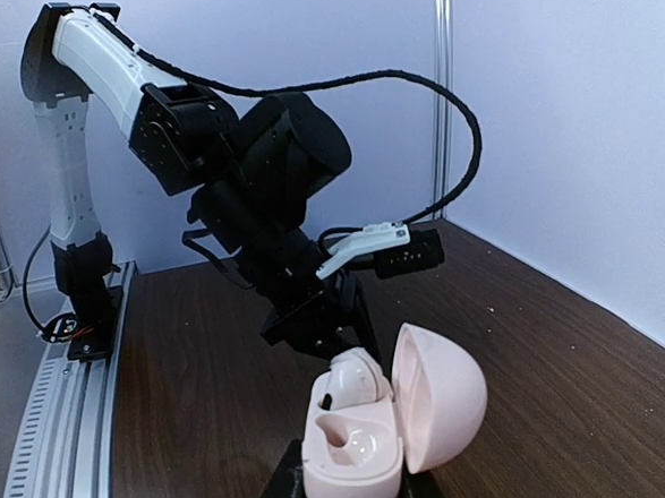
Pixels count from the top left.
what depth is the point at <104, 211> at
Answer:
approximately 66.5 cm
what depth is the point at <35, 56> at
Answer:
approximately 29.0 cm
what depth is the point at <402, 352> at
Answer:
approximately 9.0 cm
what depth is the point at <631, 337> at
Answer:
approximately 43.4 cm
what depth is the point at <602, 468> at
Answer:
approximately 26.5 cm
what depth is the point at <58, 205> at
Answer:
approximately 40.9 cm
